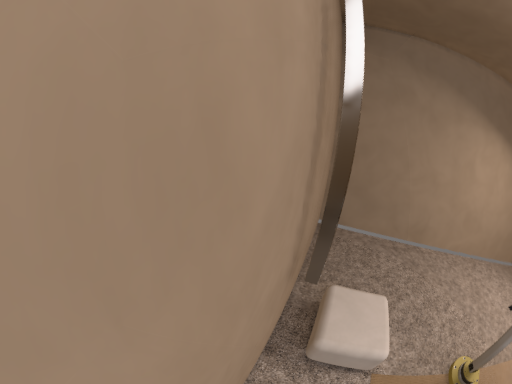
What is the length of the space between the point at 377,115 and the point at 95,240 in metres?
2.54

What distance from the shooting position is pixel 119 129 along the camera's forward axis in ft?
0.25

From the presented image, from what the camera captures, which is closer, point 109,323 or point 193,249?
point 109,323

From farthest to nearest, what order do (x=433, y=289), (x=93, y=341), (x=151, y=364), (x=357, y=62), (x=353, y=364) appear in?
1. (x=433, y=289)
2. (x=353, y=364)
3. (x=357, y=62)
4. (x=151, y=364)
5. (x=93, y=341)

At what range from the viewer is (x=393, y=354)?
786 millimetres

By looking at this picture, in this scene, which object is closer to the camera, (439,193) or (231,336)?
(231,336)

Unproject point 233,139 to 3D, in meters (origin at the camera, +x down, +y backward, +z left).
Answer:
(-0.049, -0.178, 0.021)

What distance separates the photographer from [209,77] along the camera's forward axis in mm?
125

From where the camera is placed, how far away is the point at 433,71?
4.389 ft

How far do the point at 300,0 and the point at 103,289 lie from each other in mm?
500

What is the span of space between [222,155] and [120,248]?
112mm

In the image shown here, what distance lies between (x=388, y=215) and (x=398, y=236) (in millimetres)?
380

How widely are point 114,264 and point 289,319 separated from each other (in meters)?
1.45

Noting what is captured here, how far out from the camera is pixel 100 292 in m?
0.08

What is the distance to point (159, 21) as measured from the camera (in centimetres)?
7.1

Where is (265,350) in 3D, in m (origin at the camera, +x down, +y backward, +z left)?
(0.999, -0.954, -0.060)

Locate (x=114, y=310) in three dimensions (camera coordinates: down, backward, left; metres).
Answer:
(0.075, -0.085, 0.089)

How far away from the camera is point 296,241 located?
0.80 meters

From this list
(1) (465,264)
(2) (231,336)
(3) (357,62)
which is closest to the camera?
(2) (231,336)

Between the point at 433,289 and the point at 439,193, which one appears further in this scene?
the point at 439,193

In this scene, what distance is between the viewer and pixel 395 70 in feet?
5.21

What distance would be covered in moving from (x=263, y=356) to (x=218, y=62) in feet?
4.48

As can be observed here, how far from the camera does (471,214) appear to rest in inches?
60.53
